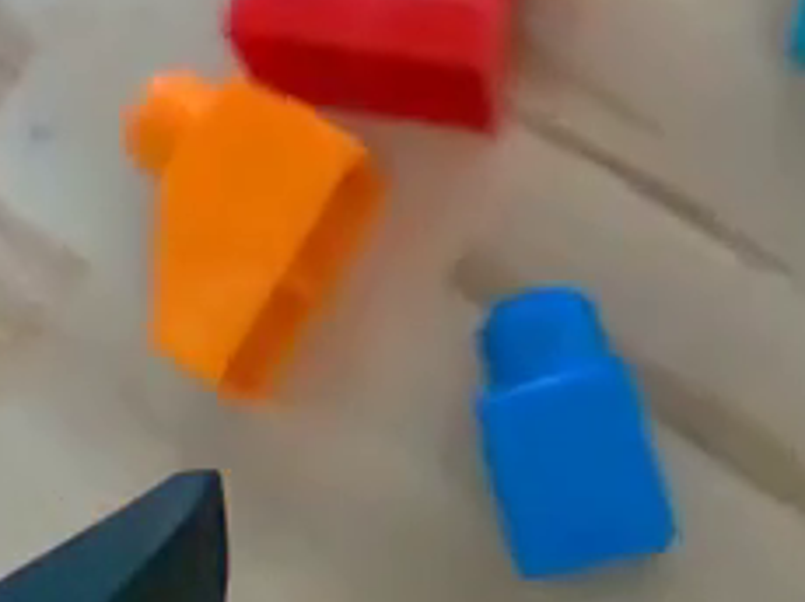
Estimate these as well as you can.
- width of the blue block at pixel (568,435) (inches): 1.3
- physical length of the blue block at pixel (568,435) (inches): 2.3
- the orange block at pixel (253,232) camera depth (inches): 9.9
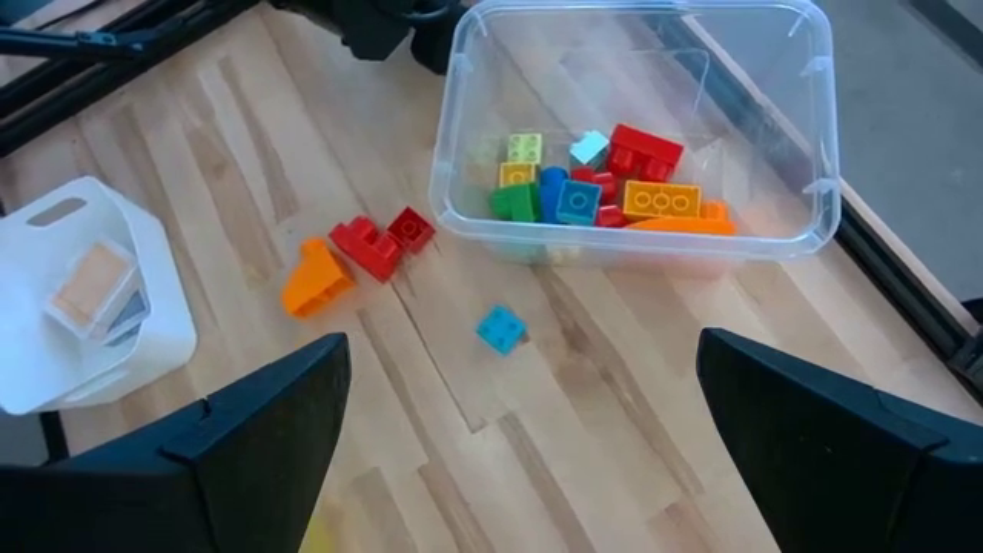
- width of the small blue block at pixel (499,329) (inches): 1.5
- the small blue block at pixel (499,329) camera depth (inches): 17.2
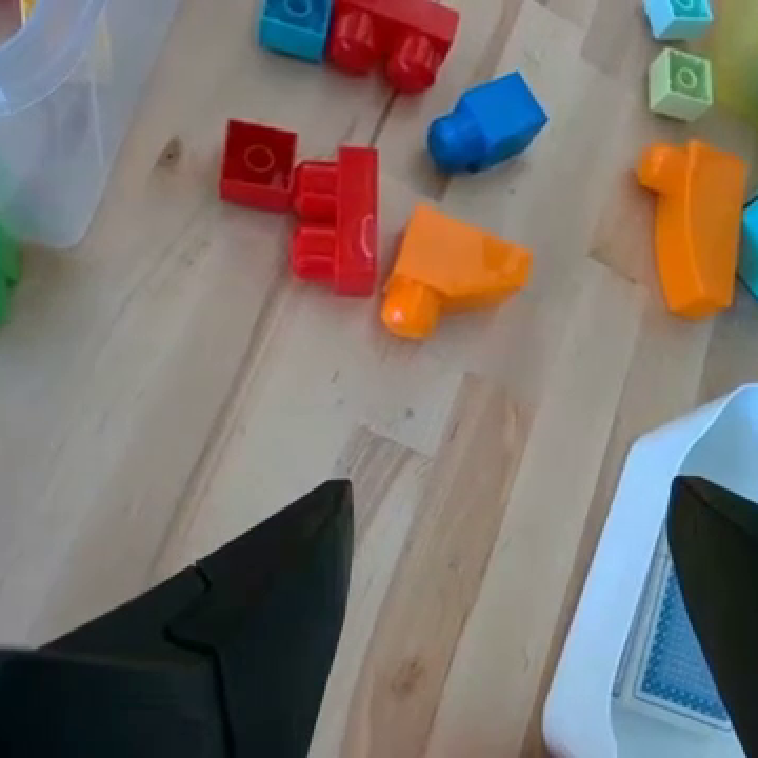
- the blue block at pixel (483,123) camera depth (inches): 13.6
